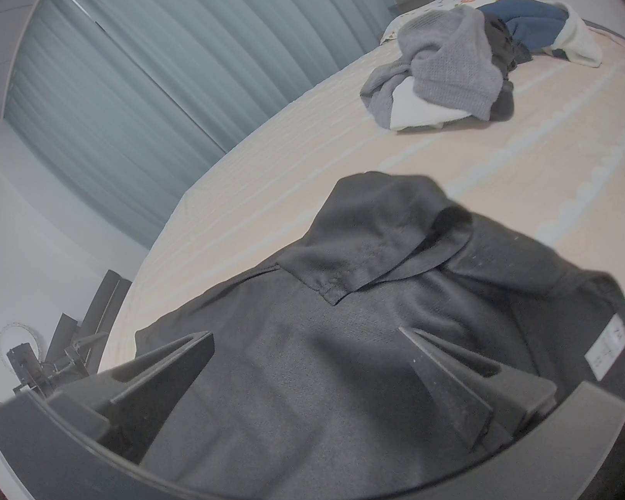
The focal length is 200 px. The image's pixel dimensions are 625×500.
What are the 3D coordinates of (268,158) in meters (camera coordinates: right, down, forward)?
(-0.116, -0.243, 0.492)

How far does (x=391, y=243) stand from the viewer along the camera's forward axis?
0.466ft

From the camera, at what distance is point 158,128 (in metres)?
1.096

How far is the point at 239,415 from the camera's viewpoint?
0.132m

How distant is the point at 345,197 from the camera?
174mm

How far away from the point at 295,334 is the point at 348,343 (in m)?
0.045

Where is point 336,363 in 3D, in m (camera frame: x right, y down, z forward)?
(0.016, 0.073, 0.121)

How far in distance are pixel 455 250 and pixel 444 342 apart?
62 mm

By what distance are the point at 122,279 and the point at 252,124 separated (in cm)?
200.2

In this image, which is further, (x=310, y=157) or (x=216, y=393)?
(x=310, y=157)

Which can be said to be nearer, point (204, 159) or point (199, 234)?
point (199, 234)

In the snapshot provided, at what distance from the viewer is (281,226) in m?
0.260

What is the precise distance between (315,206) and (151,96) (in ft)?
5.500

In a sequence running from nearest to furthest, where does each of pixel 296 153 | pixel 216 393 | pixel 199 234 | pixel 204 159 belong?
pixel 216 393, pixel 296 153, pixel 199 234, pixel 204 159

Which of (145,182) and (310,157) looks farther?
(145,182)

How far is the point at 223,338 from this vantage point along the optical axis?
0.193 meters

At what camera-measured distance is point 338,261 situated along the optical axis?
0.165m

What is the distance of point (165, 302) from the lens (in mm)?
355

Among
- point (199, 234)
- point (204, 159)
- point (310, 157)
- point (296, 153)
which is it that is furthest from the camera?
point (204, 159)

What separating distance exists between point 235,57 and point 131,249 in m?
2.215

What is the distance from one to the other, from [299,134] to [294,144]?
2.28 inches

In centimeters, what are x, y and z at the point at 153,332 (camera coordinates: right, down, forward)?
(-28.2, 15.5, 28.5)

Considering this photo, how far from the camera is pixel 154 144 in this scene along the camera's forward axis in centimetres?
117.9
